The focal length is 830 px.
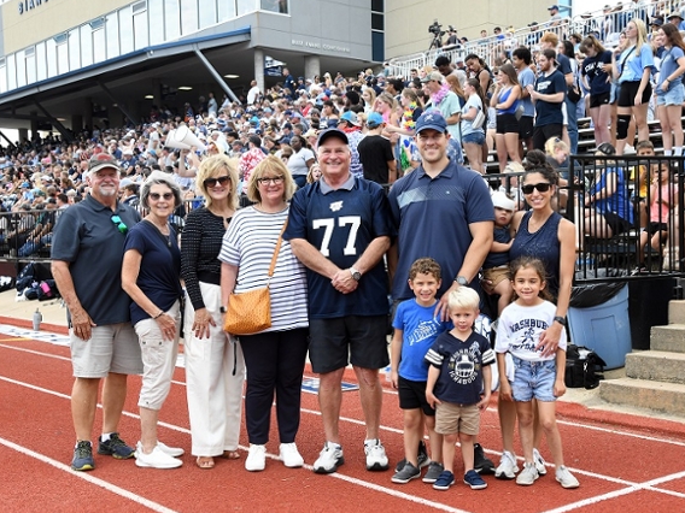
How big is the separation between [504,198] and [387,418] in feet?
7.45

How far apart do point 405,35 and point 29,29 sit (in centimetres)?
2316

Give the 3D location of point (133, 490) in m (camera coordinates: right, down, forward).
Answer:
(-1.37, 1.53, 5.39)

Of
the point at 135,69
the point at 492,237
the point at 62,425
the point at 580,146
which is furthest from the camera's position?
the point at 135,69

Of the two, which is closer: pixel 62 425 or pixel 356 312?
pixel 356 312

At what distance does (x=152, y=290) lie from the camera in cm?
593

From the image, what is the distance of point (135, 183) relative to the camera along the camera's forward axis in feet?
54.0

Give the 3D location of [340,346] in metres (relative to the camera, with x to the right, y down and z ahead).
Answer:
(-0.01, 0.62, 5.67)

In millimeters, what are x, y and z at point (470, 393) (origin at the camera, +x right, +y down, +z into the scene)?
(790, 842, 5107)

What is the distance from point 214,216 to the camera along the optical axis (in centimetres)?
600

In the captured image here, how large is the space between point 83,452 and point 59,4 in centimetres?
4187

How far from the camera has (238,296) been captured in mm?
5669

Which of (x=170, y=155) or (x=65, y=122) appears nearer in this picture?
(x=170, y=155)

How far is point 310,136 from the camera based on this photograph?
15335 mm

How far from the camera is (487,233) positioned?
5412mm

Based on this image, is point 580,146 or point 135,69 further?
point 135,69

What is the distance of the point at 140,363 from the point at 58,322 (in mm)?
10623

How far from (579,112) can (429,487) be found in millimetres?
11159

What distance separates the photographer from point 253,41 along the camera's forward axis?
31424mm

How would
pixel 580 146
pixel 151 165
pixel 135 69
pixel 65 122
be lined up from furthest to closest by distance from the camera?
pixel 65 122 > pixel 135 69 > pixel 151 165 > pixel 580 146

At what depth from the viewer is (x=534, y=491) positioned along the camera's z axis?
5.14 meters

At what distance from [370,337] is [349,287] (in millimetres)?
397

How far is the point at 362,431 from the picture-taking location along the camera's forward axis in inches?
275
